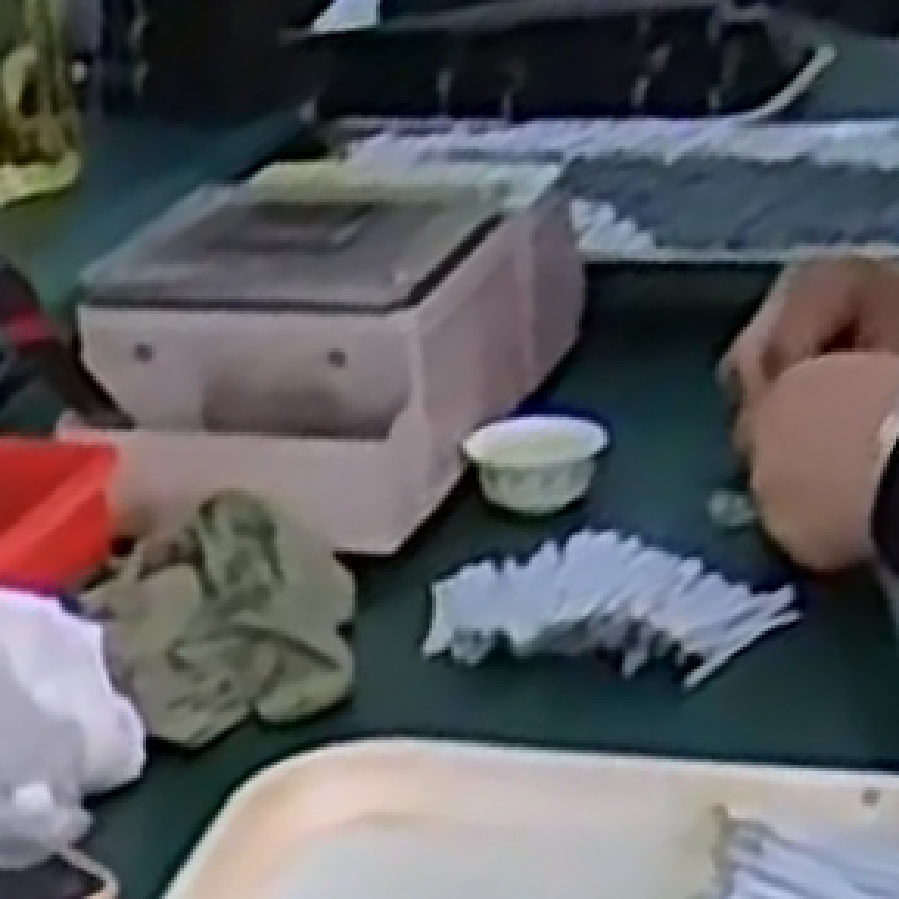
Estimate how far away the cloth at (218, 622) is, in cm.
89.5
